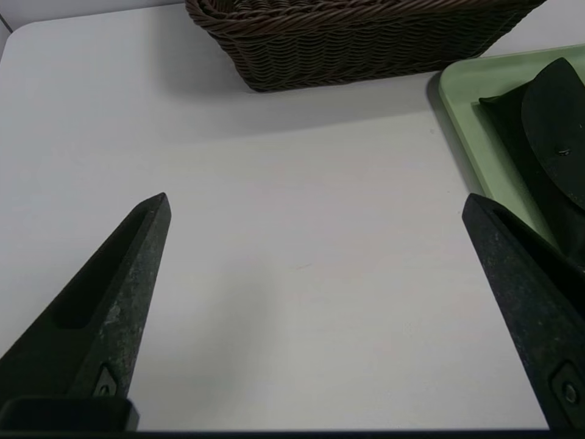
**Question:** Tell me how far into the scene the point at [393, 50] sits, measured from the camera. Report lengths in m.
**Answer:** 0.330 m

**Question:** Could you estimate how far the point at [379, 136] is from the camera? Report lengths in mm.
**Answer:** 343 mm

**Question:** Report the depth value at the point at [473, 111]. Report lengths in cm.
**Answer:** 34.7 cm

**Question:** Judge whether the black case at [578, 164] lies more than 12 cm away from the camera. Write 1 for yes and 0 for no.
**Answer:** 1

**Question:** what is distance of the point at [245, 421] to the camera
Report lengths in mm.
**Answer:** 242 mm

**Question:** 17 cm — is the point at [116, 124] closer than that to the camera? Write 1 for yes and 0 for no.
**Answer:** 0

